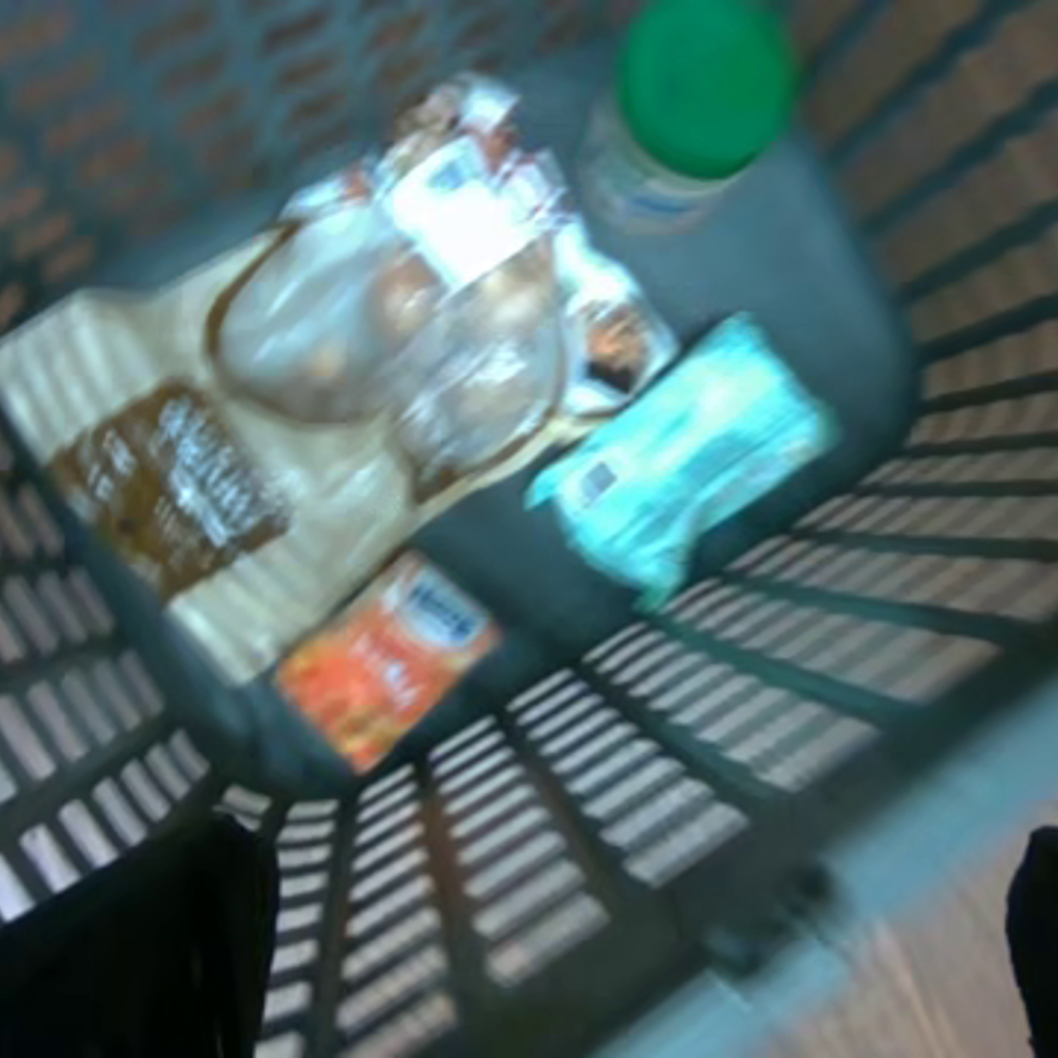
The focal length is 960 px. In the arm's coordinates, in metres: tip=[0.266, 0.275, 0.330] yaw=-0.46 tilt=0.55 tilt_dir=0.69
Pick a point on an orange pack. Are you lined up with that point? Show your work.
Orange pack: pixel (386, 653)
Going straight down, the gripper lands at: (447, 643)
Offset right in the picture ≈ -0.024 m
Offset up in the picture ≈ -0.004 m
Picture right, in the arm's axes = (cos(yaw), sin(yaw)) = (cos(-0.46), sin(-0.46)) = (0.896, -0.444)
Picture up, in the arm's axes = (-sin(yaw), cos(yaw)) = (0.444, 0.896)
Move = offset right · picture right + offset up · picture up = -0.024 · (0.896, -0.444) + (-0.004) · (0.444, 0.896) = (-0.023, 0.007) m
New position = tip + move = (0.266, 0.275) + (-0.023, 0.007) = (0.243, 0.282) m
Distance to move = √((-0.023)² + 0.007²) = 0.024 m
Lined up (within 0.02 m)? 0.024 ≥ 0.02, so no
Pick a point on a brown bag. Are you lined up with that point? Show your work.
Brown bag: pixel (174, 486)
Going straight down, the gripper lands at: (447, 643)
Offset right in the picture ≈ -0.102 m
Offset up in the picture ≈ 0.059 m
Picture right, in the arm's axes = (cos(yaw), sin(yaw)) = (cos(-0.46), sin(-0.46)) = (0.896, -0.444)
Picture up, in the arm's axes = (-sin(yaw), cos(yaw)) = (0.444, 0.896)
Move = offset right · picture right + offset up · picture up = -0.102 · (0.896, -0.444) + 0.059 · (0.444, 0.896) = (-0.065, 0.098) m
New position = tip + move = (0.266, 0.275) + (-0.065, 0.098) = (0.201, 0.373) m
Distance to move = √((-0.065)² + 0.098²) = 0.118 m
Lined up (within 0.02 m)? 0.118 ≥ 0.02, so no
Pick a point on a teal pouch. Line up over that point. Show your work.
Teal pouch: pixel (689, 454)
Going straight down, the gripper lands at: (447, 643)
Offset right in the picture ≈ 0.099 m
Offset up in the picture ≈ 0.079 m
Picture right, in the arm's axes = (cos(yaw), sin(yaw)) = (cos(-0.46), sin(-0.46)) = (0.896, -0.444)
Picture up, in the arm's axes = (-sin(yaw), cos(yaw)) = (0.444, 0.896)
Move = offset right · picture right + offset up · picture up = 0.099 · (0.896, -0.444) + 0.079 · (0.444, 0.896) = (0.124, 0.027) m
New position = tip + move = (0.266, 0.275) + (0.124, 0.027) = (0.390, 0.302) m
Distance to move = √(0.124² + 0.027²) = 0.127 m
Lined up already (within 0.02 m)? 0.127 ≥ 0.02, so no
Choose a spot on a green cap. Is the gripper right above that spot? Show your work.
Green cap: pixel (703, 74)
Going straight down, the gripper lands at: (447, 643)
Offset right in the picture ≈ 0.084 m
Offset up in the picture ≈ 0.211 m
Picture right, in the arm's axes = (cos(yaw), sin(yaw)) = (cos(-0.46), sin(-0.46)) = (0.896, -0.444)
Picture up, in the arm's axes = (-sin(yaw), cos(yaw)) = (0.444, 0.896)
Move = offset right · picture right + offset up · picture up = 0.084 · (0.896, -0.444) + 0.211 · (0.444, 0.896) = (0.169, 0.152) m
New position = tip + move = (0.266, 0.275) + (0.169, 0.152) = (0.435, 0.427) m
Distance to move = √(0.169² + 0.152²) = 0.227 m
Lined up (within 0.02 m)? 0.227 ≥ 0.02, so no
